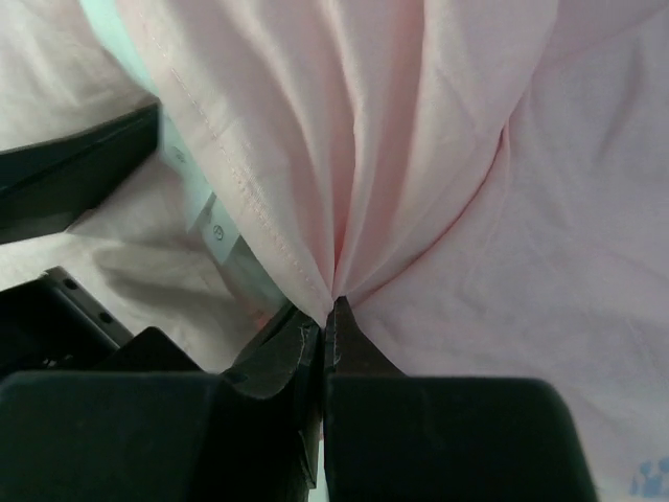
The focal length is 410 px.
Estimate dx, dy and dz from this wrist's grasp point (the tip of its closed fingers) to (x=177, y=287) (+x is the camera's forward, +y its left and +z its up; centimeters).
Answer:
(2.3, 6.4, 0.2)

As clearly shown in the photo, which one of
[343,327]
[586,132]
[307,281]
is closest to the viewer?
[343,327]

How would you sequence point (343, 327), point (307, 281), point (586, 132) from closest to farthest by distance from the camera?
point (343, 327), point (307, 281), point (586, 132)

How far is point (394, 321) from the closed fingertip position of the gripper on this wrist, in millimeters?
32

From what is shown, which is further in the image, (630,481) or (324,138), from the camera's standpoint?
(630,481)

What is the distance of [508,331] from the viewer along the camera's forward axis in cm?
17.1

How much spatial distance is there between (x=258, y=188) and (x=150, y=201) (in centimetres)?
5.9

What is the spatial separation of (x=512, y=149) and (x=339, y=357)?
122 millimetres

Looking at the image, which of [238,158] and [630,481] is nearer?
[238,158]

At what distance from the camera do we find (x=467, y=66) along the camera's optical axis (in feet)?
0.461

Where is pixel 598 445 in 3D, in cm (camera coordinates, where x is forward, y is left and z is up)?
(17.1, -10.8, -8.3)

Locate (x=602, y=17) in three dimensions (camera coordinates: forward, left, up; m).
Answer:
(0.159, -0.101, 0.091)

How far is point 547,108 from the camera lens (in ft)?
0.527

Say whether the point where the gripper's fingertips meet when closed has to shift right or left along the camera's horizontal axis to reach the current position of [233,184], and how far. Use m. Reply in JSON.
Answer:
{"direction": "left", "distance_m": 0.031}

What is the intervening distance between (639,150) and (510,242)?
0.195ft

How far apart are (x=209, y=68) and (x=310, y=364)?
0.104 metres

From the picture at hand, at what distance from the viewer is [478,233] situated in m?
0.166

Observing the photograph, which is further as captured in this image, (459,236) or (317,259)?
(459,236)

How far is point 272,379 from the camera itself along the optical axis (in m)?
0.072

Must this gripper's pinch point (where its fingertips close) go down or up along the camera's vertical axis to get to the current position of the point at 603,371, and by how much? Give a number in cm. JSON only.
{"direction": "down", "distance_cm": 3.2}

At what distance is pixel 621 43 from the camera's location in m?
0.157

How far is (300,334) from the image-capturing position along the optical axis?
10.0 centimetres

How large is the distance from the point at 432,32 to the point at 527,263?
0.095 meters

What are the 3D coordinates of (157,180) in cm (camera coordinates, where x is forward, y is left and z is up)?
(16.3, 7.4, 2.7)

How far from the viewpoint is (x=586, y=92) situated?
15.9 centimetres

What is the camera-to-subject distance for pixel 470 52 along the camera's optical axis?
0.459 ft

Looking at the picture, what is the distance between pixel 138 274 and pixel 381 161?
11.0 centimetres
